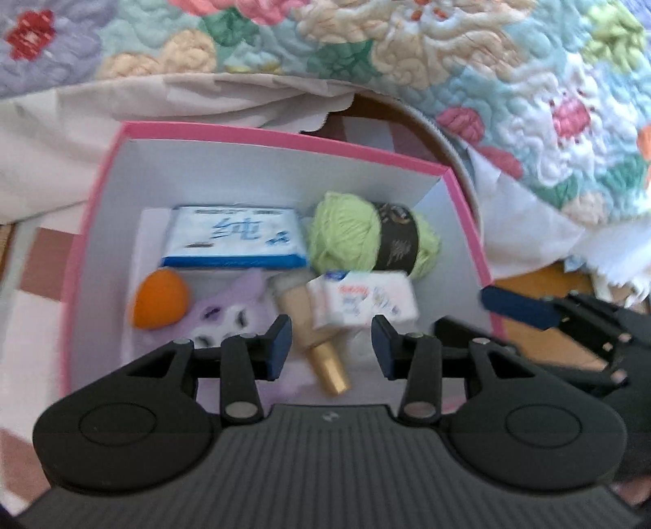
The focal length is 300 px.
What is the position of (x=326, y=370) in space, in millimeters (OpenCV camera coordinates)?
(-2, 93, 221)

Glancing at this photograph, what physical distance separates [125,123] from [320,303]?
196 mm

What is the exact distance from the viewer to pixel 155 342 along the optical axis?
0.189 metres

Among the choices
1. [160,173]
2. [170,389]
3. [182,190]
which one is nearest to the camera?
[170,389]

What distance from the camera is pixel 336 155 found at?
0.232 metres

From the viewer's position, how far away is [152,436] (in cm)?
4.6

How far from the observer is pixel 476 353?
82 mm

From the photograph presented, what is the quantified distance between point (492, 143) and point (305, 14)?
0.610ft

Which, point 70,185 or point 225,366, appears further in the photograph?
point 70,185

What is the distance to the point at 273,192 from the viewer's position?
0.265m

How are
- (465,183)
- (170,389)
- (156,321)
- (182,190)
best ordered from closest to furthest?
(170,389) < (156,321) < (182,190) < (465,183)

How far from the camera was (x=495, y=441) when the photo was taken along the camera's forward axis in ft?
0.150

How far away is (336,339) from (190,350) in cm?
16.4

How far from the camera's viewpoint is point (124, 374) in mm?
64

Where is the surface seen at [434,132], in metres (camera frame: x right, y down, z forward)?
(0.095, -0.106, 0.248)

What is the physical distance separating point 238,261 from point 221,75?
160 millimetres

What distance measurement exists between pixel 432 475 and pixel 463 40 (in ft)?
0.740

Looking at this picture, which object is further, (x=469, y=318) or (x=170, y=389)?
(x=469, y=318)

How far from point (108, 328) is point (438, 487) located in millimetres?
208

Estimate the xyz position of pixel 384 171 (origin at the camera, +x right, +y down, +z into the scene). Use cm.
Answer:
(4.8, -6.8, 25.2)

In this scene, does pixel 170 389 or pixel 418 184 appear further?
pixel 418 184

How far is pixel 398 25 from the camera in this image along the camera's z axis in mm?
160

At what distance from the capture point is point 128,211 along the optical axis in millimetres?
204
